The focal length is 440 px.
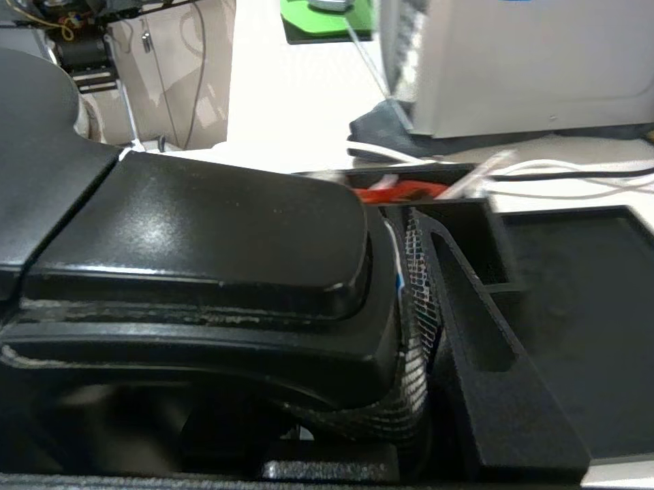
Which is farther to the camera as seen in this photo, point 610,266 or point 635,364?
point 610,266

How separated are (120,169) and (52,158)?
0.010 m

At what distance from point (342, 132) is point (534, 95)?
0.782ft

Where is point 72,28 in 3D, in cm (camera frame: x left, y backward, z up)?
(68.4, -118.4, 58.4)

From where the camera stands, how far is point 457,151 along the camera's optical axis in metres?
0.556

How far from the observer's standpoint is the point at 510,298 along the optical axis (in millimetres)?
314

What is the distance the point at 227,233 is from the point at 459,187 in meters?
0.319

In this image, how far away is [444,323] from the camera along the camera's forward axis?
0.079 m

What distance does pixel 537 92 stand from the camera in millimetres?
522

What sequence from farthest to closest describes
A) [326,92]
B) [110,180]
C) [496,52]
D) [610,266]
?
1. [326,92]
2. [496,52]
3. [610,266]
4. [110,180]

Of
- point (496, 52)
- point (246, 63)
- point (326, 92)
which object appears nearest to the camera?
point (496, 52)

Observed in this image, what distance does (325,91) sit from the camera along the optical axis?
0.697 m

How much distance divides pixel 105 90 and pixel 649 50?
4.338 ft

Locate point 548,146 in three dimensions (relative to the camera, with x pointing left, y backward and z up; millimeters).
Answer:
(-287, -569, 127)

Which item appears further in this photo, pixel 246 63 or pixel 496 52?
pixel 246 63

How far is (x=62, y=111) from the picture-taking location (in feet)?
0.250

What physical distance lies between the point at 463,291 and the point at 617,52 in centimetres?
56.1

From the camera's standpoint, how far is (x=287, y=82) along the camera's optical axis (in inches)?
28.57

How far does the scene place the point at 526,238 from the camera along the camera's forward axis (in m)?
0.431

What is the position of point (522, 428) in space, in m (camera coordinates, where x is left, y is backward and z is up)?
(-0.029, -0.064, -0.027)

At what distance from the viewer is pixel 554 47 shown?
48.5cm

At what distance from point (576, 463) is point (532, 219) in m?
0.426

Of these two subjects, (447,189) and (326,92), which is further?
(326,92)
